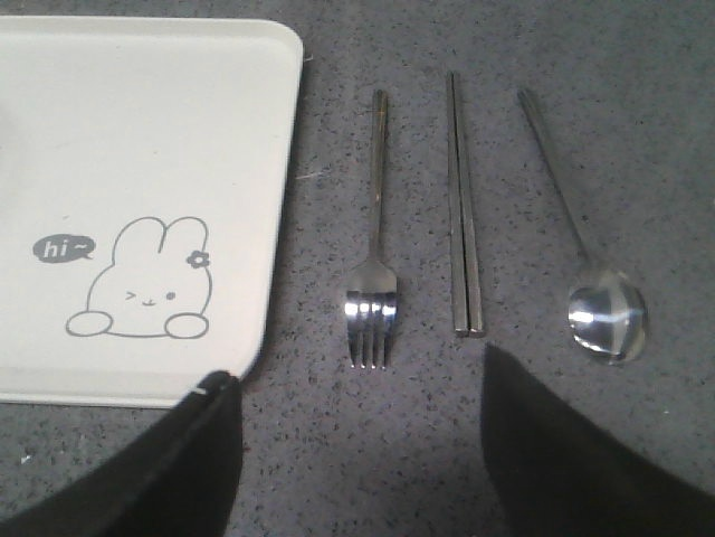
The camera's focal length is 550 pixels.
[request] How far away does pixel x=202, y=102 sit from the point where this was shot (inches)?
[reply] roughly 13.7 in
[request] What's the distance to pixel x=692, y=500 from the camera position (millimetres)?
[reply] roughly 66 mm
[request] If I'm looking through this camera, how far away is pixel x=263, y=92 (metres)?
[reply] roughly 0.351 m
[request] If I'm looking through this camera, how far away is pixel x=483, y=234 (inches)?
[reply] roughly 11.4 in
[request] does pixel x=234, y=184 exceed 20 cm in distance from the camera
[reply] yes
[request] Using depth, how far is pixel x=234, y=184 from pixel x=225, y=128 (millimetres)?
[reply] roughly 46 mm
